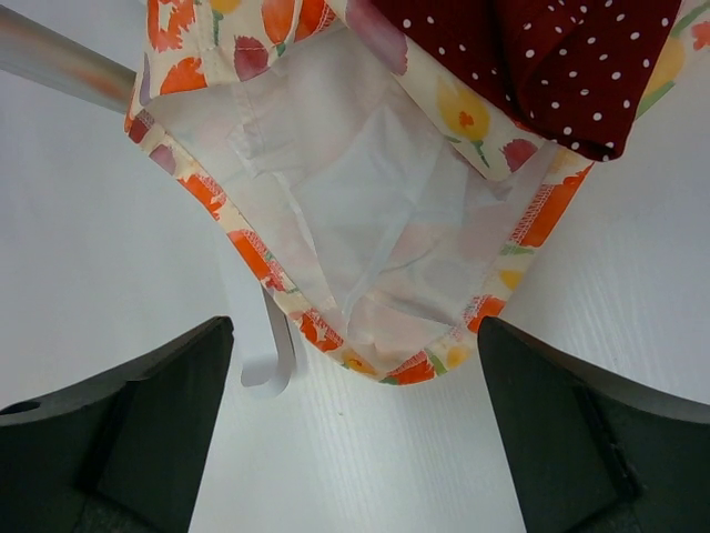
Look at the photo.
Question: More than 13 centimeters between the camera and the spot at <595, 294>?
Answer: yes

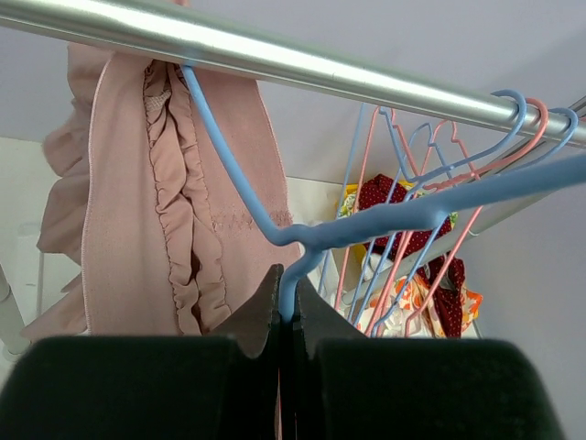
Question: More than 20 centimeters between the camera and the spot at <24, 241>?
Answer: yes

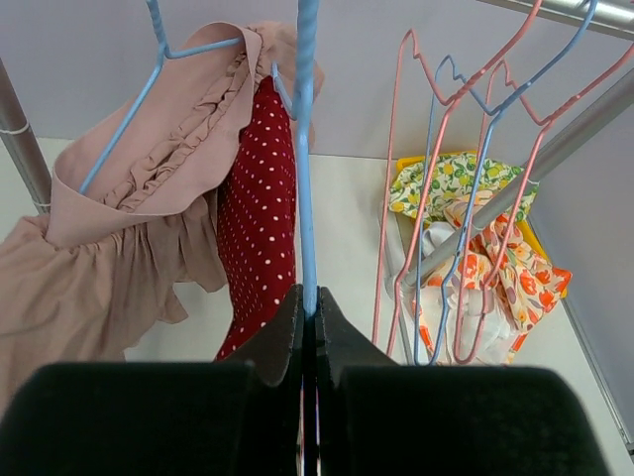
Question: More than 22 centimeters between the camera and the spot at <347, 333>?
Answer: no

